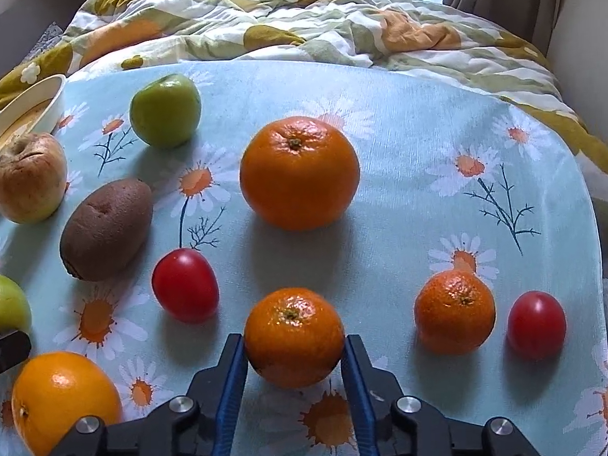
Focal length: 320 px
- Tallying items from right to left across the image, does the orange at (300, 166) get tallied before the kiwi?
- Yes.
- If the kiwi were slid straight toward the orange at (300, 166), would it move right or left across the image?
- Right.
